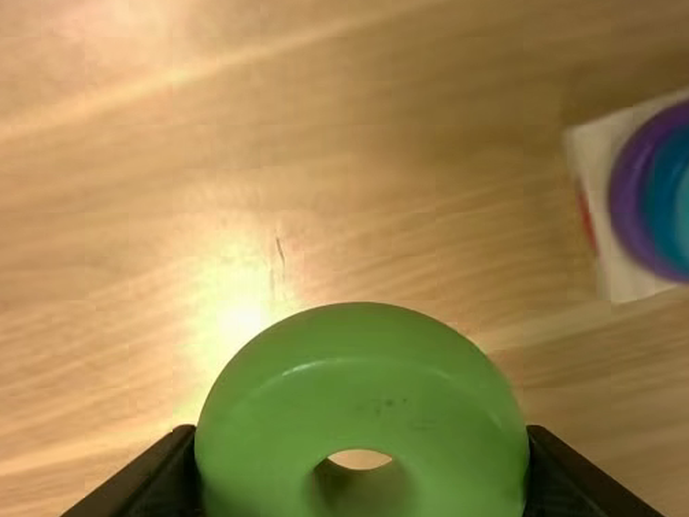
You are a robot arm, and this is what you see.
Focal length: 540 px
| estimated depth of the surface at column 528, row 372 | 10.6 inches |
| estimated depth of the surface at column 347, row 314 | 3.2 inches |
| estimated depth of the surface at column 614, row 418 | 10.8 inches |
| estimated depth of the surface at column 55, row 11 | 9.5 inches |
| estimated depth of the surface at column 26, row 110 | 9.9 inches |
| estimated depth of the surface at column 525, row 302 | 10.4 inches |
